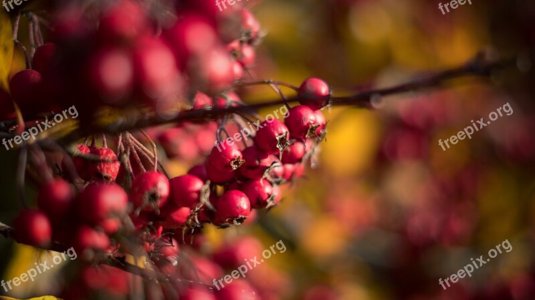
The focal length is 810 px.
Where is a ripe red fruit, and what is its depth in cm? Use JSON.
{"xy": [156, 67], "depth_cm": 13.6}
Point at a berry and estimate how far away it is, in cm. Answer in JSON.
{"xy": [101, 201], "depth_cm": 14.7}
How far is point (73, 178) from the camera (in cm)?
16.1
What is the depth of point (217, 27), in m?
0.156
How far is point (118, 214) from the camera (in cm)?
14.9
